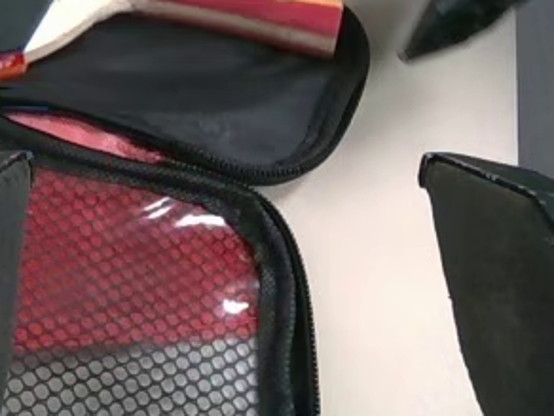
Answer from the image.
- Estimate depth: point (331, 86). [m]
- 0.268 m
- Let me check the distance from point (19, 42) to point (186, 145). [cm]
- 8.0 cm
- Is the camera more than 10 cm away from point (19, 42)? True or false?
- true
